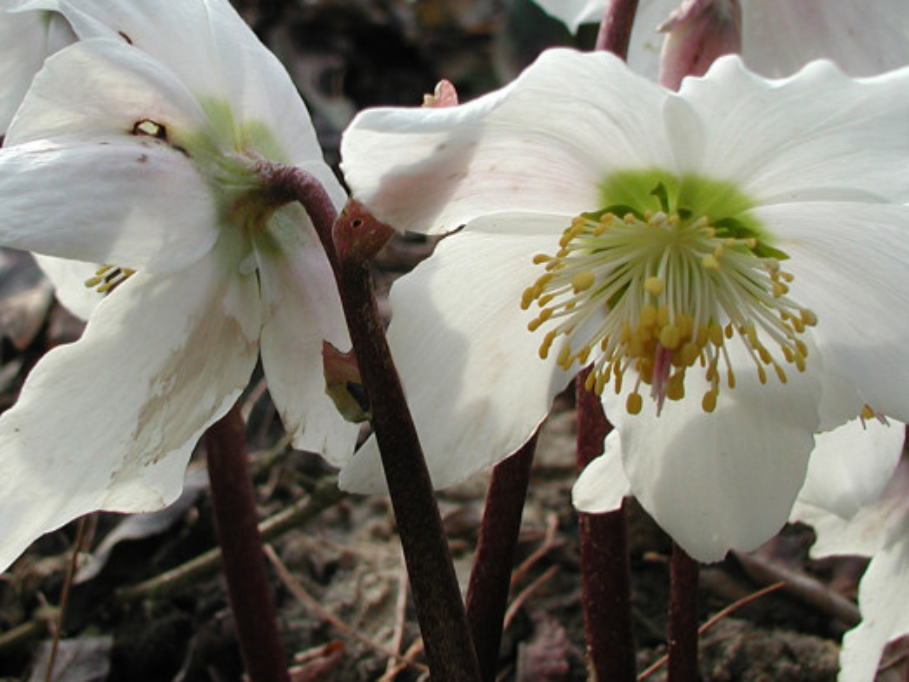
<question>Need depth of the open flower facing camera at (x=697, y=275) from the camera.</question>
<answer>20.5 cm</answer>
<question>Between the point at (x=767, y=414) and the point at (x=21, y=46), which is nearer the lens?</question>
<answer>the point at (x=767, y=414)</answer>
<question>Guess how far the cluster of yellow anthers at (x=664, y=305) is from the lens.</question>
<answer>20.4 cm</answer>
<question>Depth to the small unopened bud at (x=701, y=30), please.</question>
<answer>21.9 cm</answer>
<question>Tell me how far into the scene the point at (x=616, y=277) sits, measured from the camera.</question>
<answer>20.8 cm</answer>
